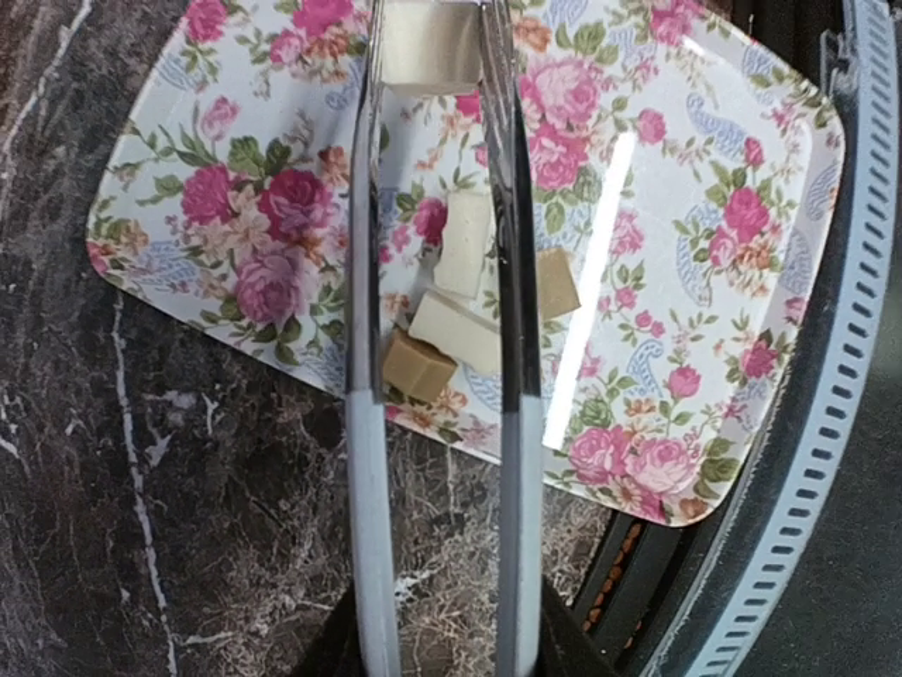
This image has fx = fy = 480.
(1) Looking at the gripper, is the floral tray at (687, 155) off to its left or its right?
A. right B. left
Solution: A
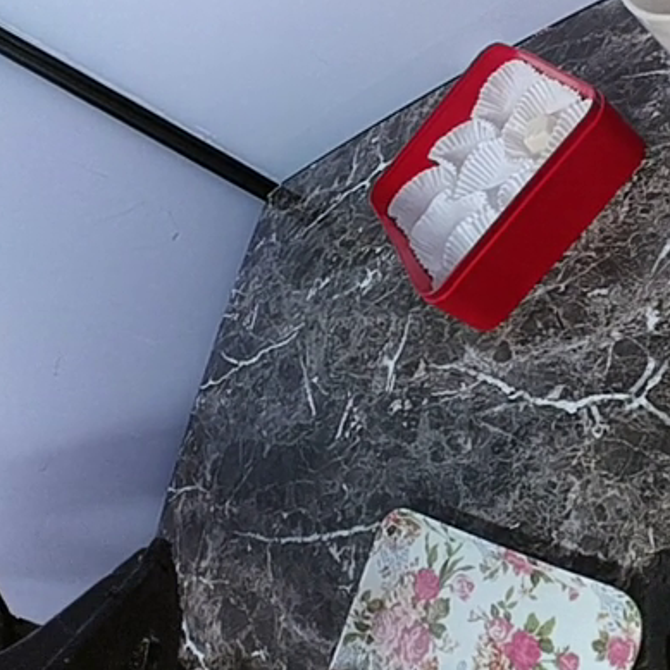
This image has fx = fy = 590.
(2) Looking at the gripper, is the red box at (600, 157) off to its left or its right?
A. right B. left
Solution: A
